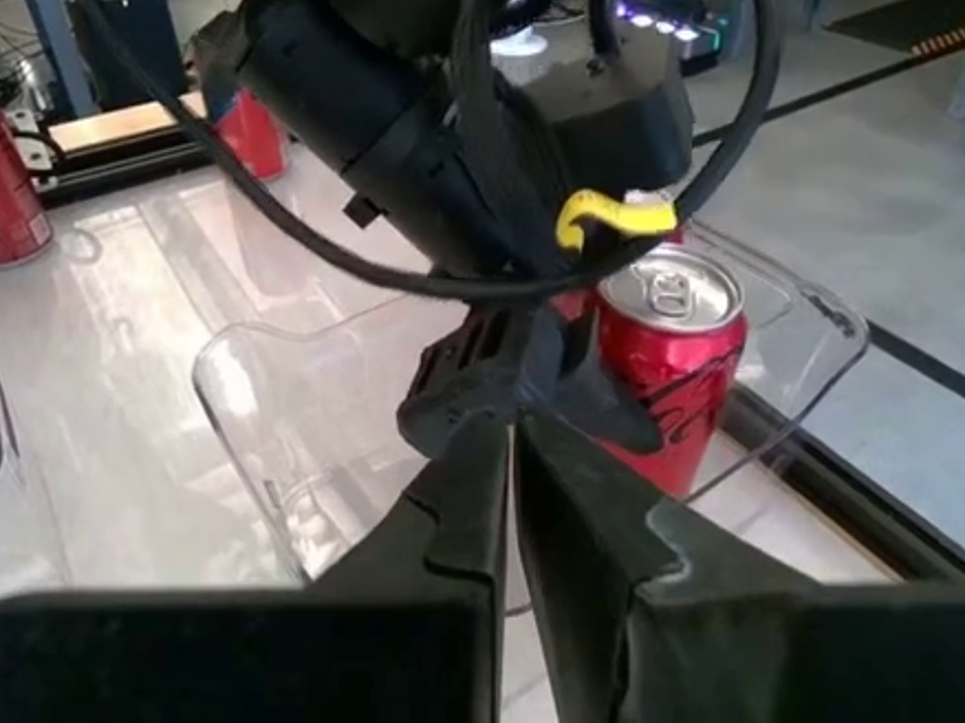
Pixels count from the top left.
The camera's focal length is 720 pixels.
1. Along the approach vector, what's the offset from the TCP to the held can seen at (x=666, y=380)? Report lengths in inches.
6.2 inches
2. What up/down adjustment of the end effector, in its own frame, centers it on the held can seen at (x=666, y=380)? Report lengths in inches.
2.5 inches down
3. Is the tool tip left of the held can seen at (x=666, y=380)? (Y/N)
Y
